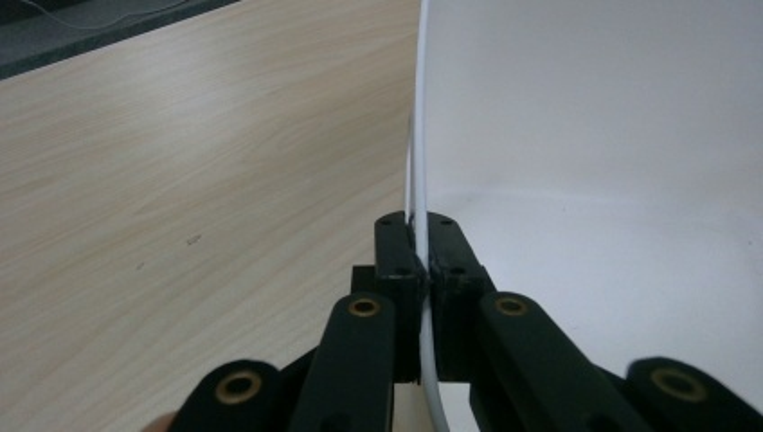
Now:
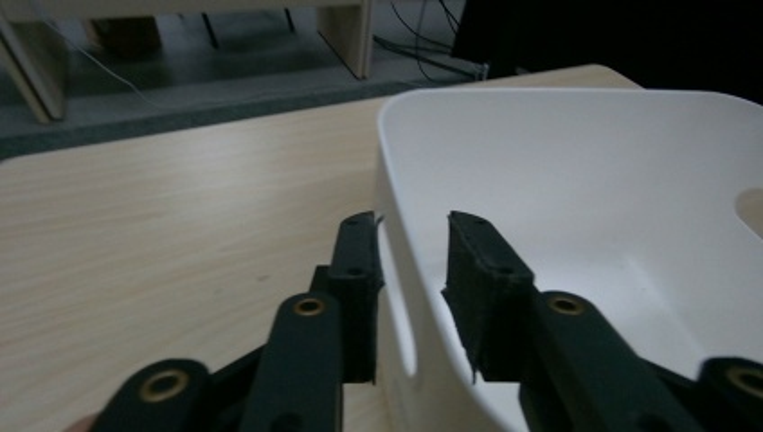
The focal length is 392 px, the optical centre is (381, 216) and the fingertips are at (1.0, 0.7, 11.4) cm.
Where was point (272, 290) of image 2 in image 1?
[207, 254]
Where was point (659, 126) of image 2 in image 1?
out of view
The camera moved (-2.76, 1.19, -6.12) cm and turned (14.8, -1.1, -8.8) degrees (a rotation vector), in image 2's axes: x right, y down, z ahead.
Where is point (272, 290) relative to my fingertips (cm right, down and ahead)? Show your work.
Same point in image 1: (207, 254)
Lens distortion: small
With the camera's turn undone = (207, 254) rotated by (-14.8, 1.1, 8.8) degrees = (195, 331)
Parallax in x = 195 - 272 = -77 px
Pixels from centre = 195 - 381 = -186 px
Depth = (focal length * move right - pixels from centre * move ahead) / parallax = (392 * (-2.76) - (-186) * (-6.12)) / (-77) = (-1081.92 - 1138.32) / (-77) = -2220.24 / (-77) = 28.8 cm
Right of the camera = (x - centre x) * depth / focal length = (272 - 381) * 28.8 / 392 = -8.0 cm
Down from the camera = (y - centre y) * depth / focal length = (290 - 216) * 28.8 / 392 = 5.4 cm
From the fingertips = (right, down, depth) - fingertips = (-8.0, 5.4, 28.8) - (1.0, 0.7, 11.4) = (-9.0, 4.7, 17.4) cm
Between the fingers? no
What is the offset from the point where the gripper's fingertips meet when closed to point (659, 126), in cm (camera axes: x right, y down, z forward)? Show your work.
Same point in image 1: out of view, so can't triangulate
Estimated depth: about 26.9 cm
Right of the camera: about 19.3 cm
Down from the camera: about -6.2 cm
From the fingertips = (right, down, depth) - fingertips = (19.3, -6.2, 26.9) - (1.0, 0.7, 11.4) = (18.3, -6.9, 15.5) cm
Between the fingers? no
